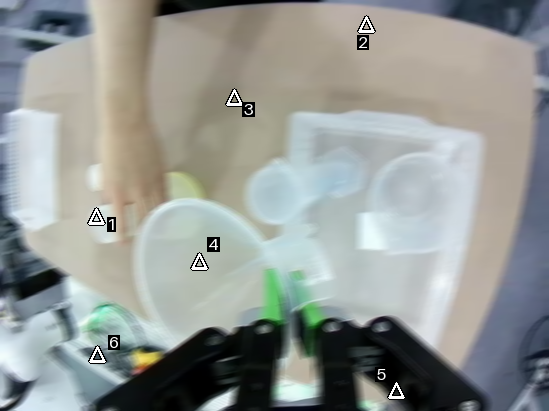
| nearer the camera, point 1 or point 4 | Point 4. |
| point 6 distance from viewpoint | 89.1 centimetres. |
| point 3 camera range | 43.5 centimetres. |
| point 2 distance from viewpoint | 35.4 centimetres. |
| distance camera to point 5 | 8.9 centimetres. |
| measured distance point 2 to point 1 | 43.3 centimetres. |
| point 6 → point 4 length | 104.2 centimetres. |
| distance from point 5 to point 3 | 42.6 centimetres. |
